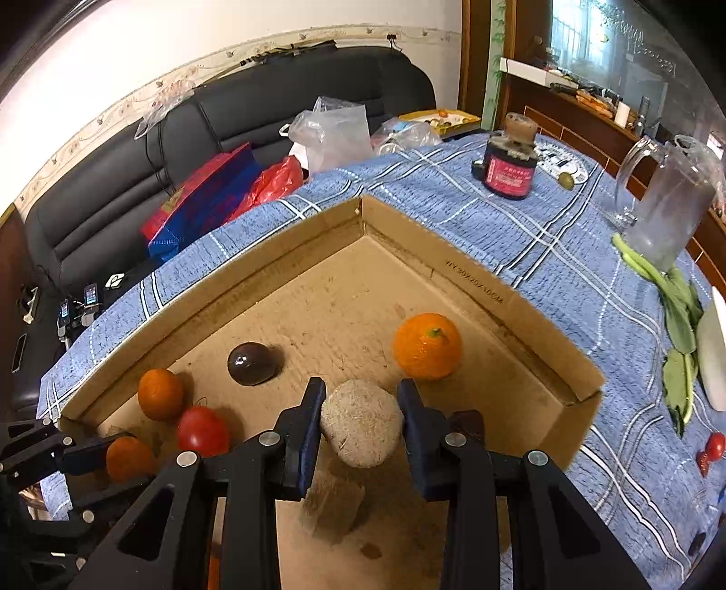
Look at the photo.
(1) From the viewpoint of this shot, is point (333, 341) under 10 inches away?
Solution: yes
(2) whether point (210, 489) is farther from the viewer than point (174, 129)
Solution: no
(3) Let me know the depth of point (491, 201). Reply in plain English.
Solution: 9.3 inches or so.
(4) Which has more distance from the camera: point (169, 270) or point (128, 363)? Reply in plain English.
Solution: Point (169, 270) is more distant.
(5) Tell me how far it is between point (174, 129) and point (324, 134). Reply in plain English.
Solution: Somewhere around 22.4 inches.
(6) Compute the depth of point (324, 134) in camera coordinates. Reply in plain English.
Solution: About 20.4 inches.
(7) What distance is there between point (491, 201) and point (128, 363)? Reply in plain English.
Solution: Just about 13.2 inches.
